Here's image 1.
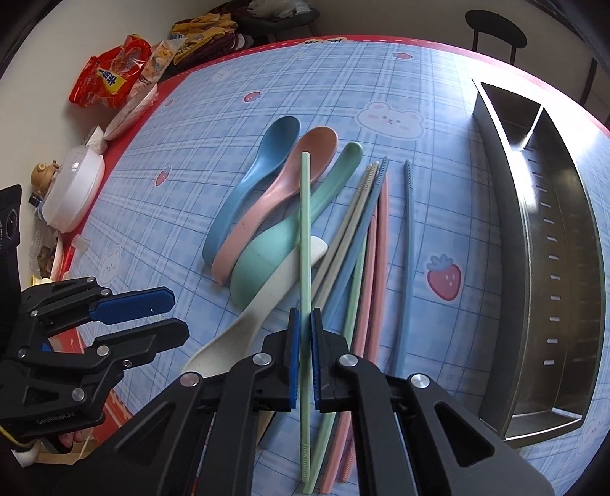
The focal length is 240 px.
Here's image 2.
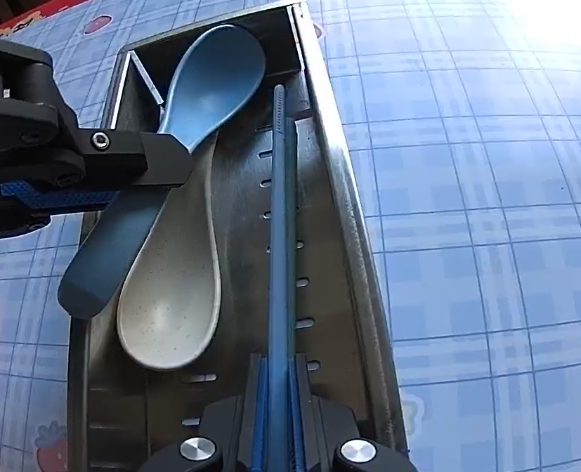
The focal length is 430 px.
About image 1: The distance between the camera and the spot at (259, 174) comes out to 185 mm.
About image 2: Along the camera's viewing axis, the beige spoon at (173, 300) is 147 mm out.
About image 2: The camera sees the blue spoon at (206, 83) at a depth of 172 mm.
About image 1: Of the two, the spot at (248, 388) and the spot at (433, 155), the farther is the spot at (433, 155).
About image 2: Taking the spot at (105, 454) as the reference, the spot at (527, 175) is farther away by 53 mm.
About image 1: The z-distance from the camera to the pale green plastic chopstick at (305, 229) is 147 mm.
